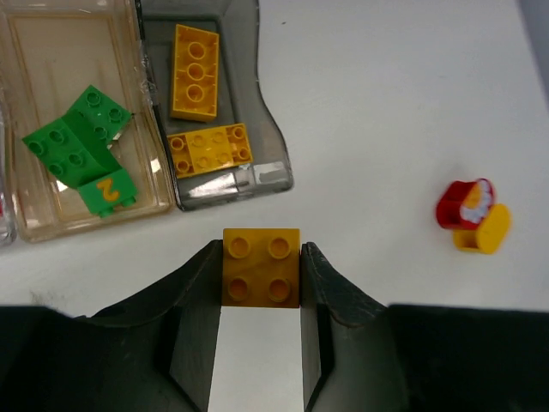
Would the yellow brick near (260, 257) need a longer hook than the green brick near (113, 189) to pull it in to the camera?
No.

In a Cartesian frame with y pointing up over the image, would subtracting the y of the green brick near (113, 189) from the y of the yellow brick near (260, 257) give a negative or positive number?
Negative.

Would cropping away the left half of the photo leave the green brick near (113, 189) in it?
No.

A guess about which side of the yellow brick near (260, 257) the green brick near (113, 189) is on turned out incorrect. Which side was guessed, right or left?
Right.

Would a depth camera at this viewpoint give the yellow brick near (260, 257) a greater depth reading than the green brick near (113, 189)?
No.

